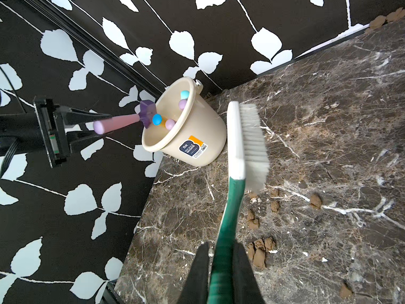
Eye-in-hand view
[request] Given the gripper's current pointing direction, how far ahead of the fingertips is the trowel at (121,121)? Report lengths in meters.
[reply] 0.276 m
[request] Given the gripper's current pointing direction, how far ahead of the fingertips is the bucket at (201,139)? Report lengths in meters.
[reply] 0.367 m
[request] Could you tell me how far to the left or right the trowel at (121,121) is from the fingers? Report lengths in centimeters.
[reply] Left 19.8 cm
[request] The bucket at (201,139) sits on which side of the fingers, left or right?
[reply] Left
